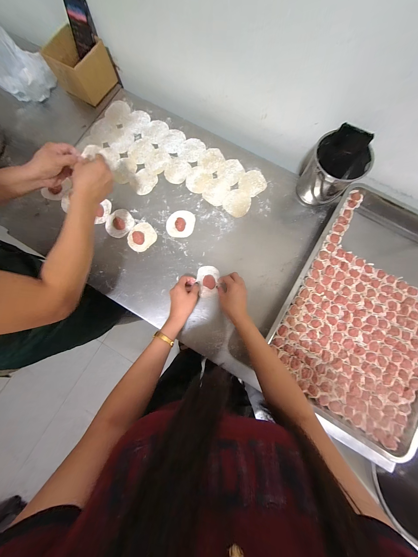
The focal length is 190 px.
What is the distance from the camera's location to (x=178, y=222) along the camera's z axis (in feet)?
1.76

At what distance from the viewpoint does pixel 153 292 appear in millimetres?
531

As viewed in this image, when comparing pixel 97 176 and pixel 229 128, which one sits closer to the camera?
pixel 97 176

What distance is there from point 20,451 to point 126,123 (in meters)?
1.90

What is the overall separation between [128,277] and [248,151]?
1.756ft

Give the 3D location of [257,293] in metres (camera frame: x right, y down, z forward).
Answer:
(0.136, 0.042, 0.530)

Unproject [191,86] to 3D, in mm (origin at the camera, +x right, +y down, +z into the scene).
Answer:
(-53, -586, 574)

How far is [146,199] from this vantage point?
578mm

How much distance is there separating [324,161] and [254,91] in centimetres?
26.4

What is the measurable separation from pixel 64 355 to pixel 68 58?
1.45 meters

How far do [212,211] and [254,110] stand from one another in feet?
0.96

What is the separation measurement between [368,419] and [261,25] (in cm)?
95.3

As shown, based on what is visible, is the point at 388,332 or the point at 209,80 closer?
the point at 388,332

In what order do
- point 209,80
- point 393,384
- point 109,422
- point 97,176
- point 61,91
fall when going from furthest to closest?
1. point 61,91
2. point 209,80
3. point 393,384
4. point 97,176
5. point 109,422

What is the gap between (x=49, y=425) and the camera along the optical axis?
3.982 ft

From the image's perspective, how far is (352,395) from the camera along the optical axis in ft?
1.48

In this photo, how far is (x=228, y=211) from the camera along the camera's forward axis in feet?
1.85

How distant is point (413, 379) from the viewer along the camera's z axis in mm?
453

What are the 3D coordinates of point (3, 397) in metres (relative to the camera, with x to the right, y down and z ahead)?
(-1.192, 0.692, 1.092)

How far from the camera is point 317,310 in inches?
19.15

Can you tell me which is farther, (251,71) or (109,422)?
(251,71)

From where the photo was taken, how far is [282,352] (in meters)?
0.47

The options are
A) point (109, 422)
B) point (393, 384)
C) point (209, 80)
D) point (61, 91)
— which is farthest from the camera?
point (61, 91)
